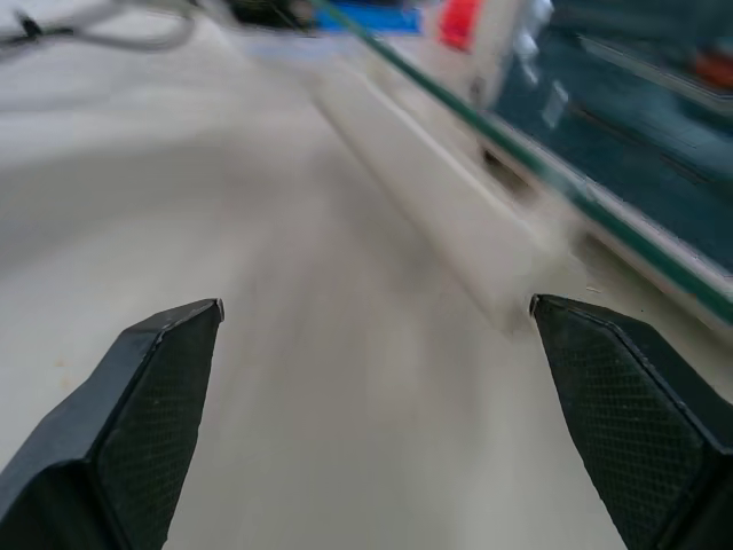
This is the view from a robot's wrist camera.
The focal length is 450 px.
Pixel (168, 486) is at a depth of 7.0 centimetres.
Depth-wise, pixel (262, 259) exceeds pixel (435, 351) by 3.7 centimetres.
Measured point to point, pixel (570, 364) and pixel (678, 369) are 2.2 centimetres apart.
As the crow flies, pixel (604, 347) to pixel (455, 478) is 8.7 centimetres.
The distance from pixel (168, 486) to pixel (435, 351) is 12.7 centimetres.
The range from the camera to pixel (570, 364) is 8.6 centimetres.
